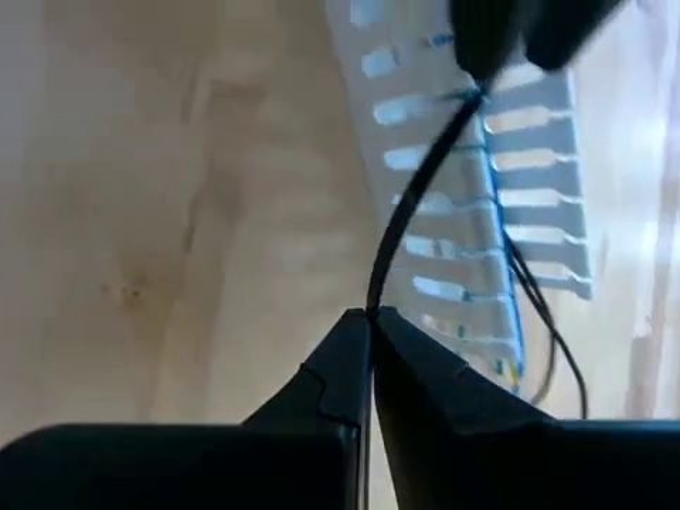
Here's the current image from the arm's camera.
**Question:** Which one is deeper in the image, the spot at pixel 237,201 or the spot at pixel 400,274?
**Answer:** The spot at pixel 400,274.

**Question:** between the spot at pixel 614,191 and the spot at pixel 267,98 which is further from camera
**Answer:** The spot at pixel 614,191.

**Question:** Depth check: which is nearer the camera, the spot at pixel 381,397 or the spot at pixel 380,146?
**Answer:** The spot at pixel 381,397.

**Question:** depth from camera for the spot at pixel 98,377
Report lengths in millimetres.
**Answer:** 96 mm.

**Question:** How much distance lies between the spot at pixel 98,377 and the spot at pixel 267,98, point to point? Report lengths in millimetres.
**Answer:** 74 mm.

